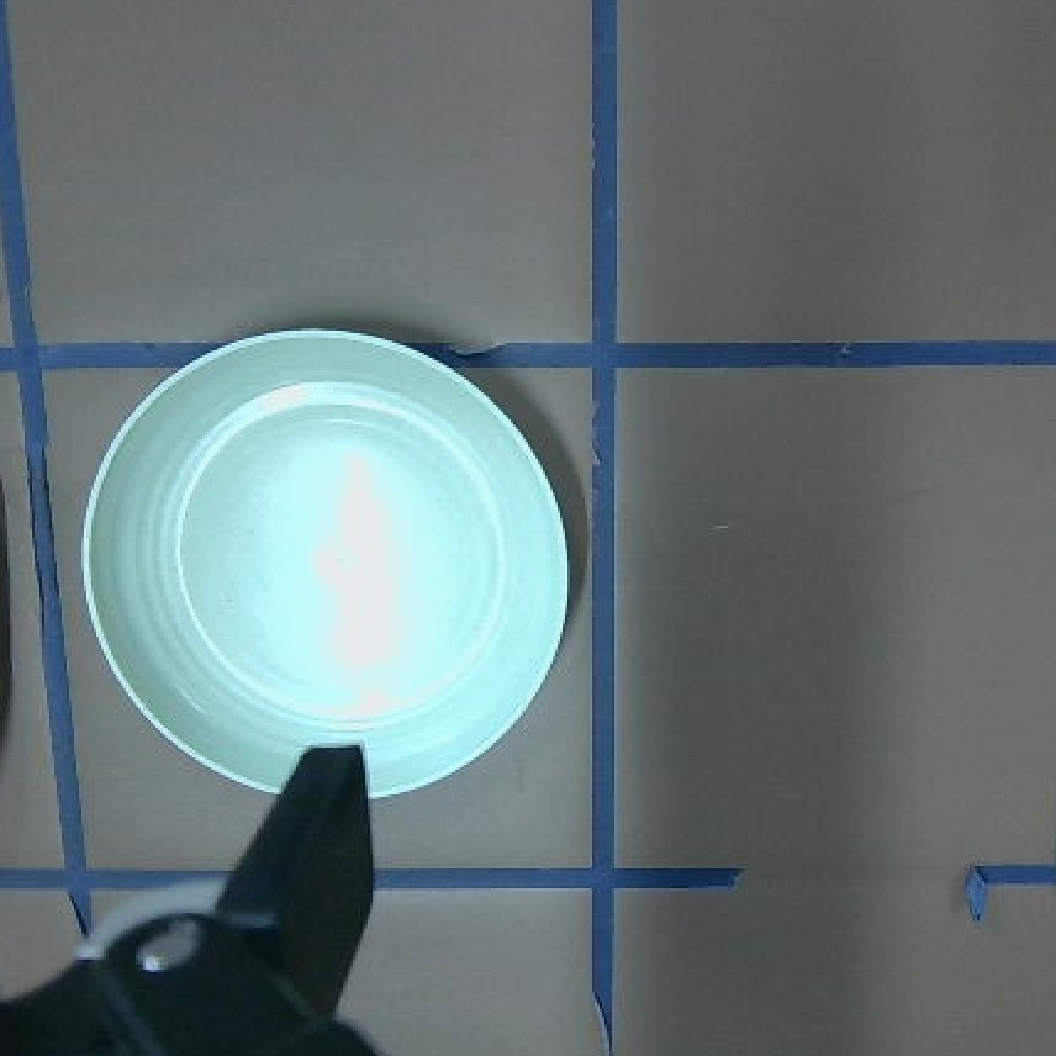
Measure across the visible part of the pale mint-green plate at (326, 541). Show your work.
Physical size ≈ 19.4 cm
Opposite edges: (85, 563), (566, 563)
Size in the image = 566 - 85 = 481 px
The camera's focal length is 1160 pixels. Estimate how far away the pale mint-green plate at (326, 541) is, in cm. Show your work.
Distance = focal length × physical size / size in the image = 1160 × 19.4 / 481 = 46.8 cm
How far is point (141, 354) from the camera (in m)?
0.472
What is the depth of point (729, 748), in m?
0.507
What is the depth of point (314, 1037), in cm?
8.1
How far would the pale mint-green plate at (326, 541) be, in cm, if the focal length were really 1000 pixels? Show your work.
Distance = focal length × physical size / size in the image = 1000 × 19.4 / 481 = 40.3 cm
